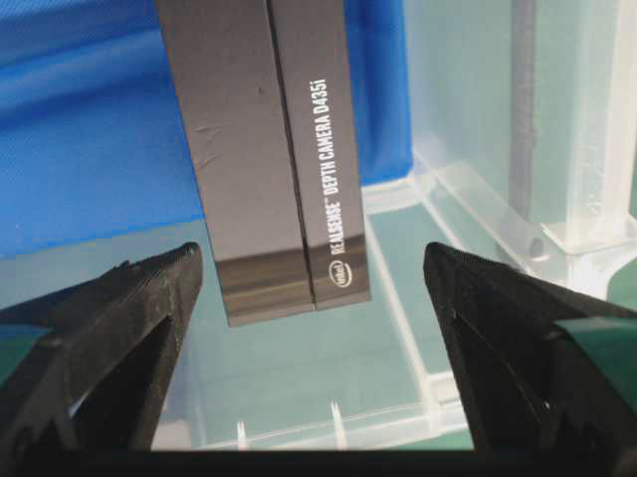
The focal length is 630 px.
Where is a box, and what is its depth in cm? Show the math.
Location: (270, 149)
Edge pixels: (192, 163), (354, 133)
Size in pixels = √((354 - 192)² + (163 - 133)²) = 165 px
Real size ≈ 5.2 cm
Distance = focal length · real size / size in pixels = 630 · 5.2 / 165 = 19.9 cm
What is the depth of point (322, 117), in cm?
19.7
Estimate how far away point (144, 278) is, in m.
0.130
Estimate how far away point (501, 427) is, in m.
0.124
